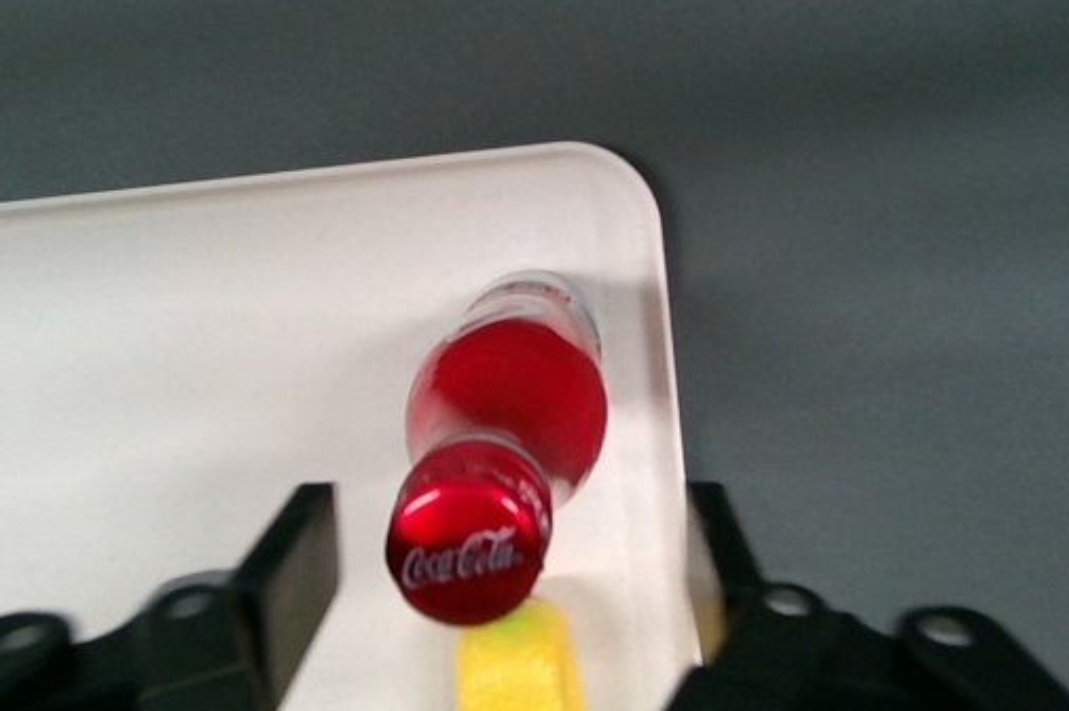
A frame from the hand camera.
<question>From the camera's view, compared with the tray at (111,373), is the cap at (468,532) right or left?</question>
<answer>right</answer>
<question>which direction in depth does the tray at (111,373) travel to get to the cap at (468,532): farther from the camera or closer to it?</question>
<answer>closer</answer>
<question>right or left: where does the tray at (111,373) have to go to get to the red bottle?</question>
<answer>right</answer>
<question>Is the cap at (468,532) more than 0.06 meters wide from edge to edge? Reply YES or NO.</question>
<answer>NO</answer>
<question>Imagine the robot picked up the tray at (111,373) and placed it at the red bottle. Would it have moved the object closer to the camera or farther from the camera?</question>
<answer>closer</answer>
